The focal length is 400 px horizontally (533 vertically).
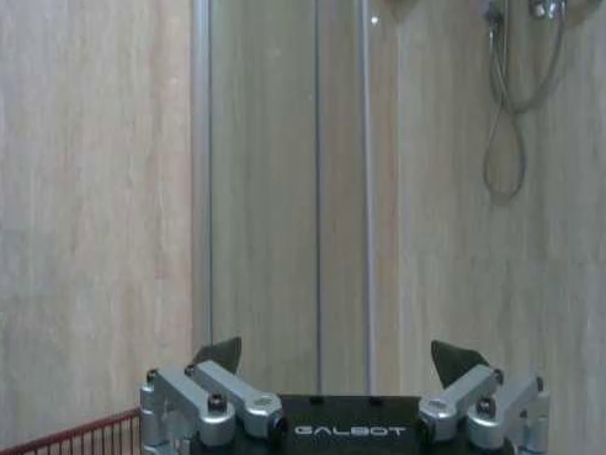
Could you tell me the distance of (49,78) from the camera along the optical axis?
761 millimetres

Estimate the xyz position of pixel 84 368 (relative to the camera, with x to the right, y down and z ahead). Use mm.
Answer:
(-426, 205, 804)

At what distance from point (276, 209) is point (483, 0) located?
3.207ft

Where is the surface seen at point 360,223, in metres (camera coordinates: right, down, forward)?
(0.094, -0.005, 0.659)

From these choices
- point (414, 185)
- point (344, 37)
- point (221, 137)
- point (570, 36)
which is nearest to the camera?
point (344, 37)

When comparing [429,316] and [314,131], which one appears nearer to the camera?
[314,131]

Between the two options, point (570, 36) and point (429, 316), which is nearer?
point (570, 36)

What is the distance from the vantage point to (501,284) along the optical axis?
123.9cm

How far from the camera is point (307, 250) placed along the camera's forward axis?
2.335 ft

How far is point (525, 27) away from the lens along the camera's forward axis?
120.5 cm

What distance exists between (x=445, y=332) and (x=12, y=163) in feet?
4.063

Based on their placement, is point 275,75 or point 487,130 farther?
point 487,130

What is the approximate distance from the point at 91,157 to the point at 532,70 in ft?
3.940

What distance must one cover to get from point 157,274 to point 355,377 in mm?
481

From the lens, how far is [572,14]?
111.8cm

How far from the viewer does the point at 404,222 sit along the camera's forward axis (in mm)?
1486

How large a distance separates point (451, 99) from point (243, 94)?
0.824m

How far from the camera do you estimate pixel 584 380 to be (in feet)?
3.559

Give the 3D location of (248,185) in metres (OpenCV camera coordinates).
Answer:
(-0.113, -0.066, 0.839)

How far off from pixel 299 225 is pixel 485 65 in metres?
0.907

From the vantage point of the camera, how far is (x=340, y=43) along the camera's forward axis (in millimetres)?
676

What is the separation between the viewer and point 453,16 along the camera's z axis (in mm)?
1364

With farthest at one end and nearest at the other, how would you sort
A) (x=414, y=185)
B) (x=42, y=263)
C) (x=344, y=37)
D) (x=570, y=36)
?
(x=414, y=185)
(x=570, y=36)
(x=42, y=263)
(x=344, y=37)
